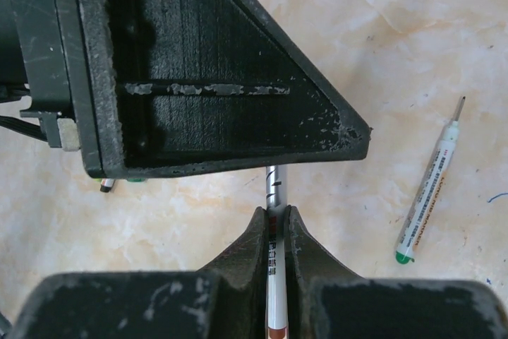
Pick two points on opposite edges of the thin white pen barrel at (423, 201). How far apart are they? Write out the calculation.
Real span ≈ 8.7 cm
Endpoints: (403, 255), (448, 140)
Span in the image = √((448 - 403)² + (255 - 140)²) = 123 px
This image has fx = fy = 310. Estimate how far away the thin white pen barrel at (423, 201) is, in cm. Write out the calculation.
Distance from the camera = focal length × real span / span in the image = 310 × 8.7 / 123 = 21.9 cm
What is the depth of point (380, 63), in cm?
24.4
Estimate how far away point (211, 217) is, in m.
0.281
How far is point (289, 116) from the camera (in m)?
0.101
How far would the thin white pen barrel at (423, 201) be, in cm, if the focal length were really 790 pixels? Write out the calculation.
Distance from the camera = focal length × real span / span in the image = 790 × 8.7 / 123 = 55.9 cm
